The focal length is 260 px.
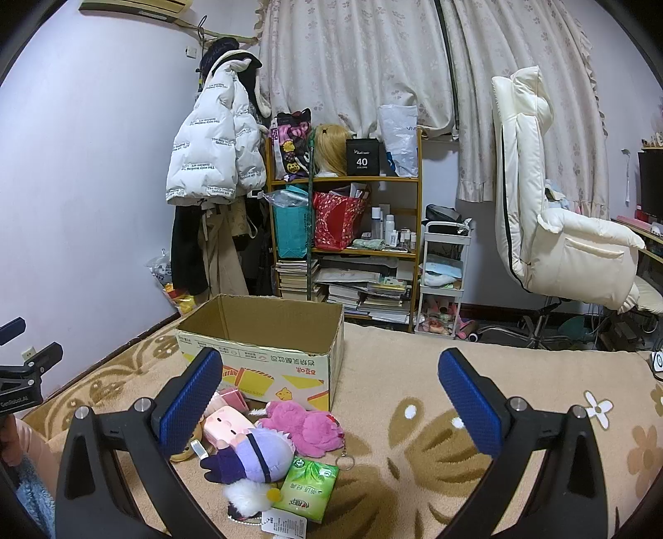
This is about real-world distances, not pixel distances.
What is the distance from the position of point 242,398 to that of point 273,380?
0.059 meters

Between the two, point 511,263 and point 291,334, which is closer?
point 291,334

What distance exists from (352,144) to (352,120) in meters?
0.235

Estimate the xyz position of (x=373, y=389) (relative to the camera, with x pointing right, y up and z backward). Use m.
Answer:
(0.069, -0.184, -0.381)

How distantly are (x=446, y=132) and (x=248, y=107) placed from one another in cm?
94.4

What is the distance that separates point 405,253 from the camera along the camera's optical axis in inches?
42.05

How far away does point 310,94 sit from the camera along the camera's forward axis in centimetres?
108.9

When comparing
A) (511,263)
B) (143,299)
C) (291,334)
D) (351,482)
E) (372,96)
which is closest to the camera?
(351,482)

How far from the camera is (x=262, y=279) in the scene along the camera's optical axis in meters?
1.352

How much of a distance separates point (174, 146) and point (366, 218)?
0.950m

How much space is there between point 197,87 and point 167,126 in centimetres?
37.0

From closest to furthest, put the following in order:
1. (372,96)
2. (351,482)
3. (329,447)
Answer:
(351,482) < (329,447) < (372,96)

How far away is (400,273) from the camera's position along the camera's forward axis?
46.14 inches

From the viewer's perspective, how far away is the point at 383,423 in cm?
31.2

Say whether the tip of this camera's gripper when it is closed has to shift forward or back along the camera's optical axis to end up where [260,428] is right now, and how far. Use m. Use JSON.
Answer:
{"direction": "forward", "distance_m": 0.120}

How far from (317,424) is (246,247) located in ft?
3.755

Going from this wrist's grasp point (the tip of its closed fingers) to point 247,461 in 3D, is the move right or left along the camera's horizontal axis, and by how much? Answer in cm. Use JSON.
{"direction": "left", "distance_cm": 8.9}

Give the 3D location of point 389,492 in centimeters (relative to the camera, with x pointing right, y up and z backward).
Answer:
(6.9, -25.1, -21.1)

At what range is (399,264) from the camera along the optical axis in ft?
3.803

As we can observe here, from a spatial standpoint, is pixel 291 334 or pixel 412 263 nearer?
pixel 291 334

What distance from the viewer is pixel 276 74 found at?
1091 millimetres

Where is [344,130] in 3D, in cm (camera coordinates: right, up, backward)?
(6.7, 65.7, -103.5)

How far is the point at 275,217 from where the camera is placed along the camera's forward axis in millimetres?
1124

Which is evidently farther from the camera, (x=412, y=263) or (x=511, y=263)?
(x=412, y=263)

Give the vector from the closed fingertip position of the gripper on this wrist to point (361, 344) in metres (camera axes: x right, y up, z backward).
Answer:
(0.061, -0.103, -0.372)

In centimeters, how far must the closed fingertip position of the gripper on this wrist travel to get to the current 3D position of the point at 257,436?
19.5

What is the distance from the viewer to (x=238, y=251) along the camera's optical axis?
1246 mm
